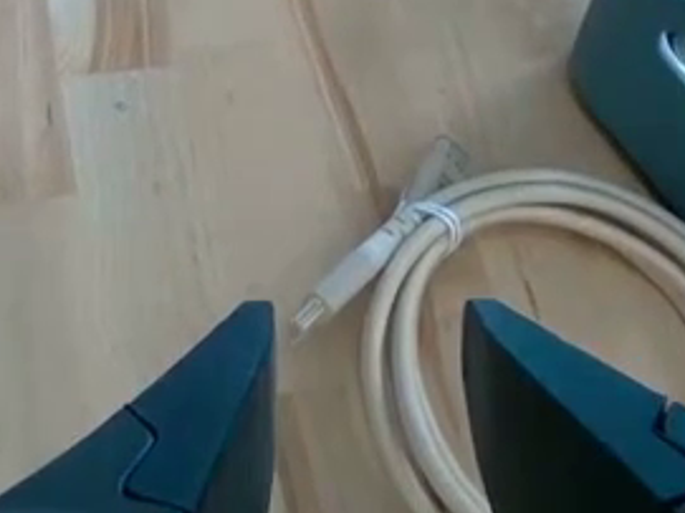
How far from the camera would you say the spot at pixel (501, 481) is in millimeters?
Around 102 mm
Depth of the beige coil located at (668, 246) from the viewer in millimeters?
Around 294 mm
I need the actual distance from the spot at pixel (180, 410) to the beige coil located at (668, 246), not the on-screen one. [millimeters]
Around 255 mm
Checking: how far is the spot at pixel (165, 82) from my camera right now in millimeters?
Around 295 mm
